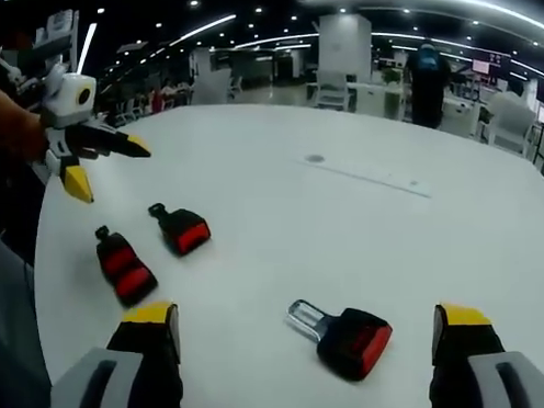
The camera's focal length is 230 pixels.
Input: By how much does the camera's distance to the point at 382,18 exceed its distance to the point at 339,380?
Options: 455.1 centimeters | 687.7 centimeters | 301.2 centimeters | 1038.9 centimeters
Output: 301.2 centimeters
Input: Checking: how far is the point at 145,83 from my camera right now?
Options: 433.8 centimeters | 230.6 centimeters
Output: 433.8 centimeters
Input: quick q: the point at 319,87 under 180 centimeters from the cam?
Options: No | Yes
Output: No
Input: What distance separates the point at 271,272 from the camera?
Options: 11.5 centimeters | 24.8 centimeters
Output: 24.8 centimeters
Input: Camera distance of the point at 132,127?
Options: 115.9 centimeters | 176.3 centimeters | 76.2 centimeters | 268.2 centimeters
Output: 115.9 centimeters
